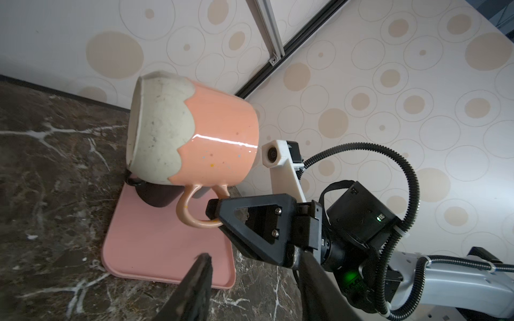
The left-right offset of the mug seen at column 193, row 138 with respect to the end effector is 1.6 inches left.
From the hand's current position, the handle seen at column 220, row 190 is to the left.
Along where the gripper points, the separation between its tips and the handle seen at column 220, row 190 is 3.1 inches.
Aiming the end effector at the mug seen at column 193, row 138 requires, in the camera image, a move up.
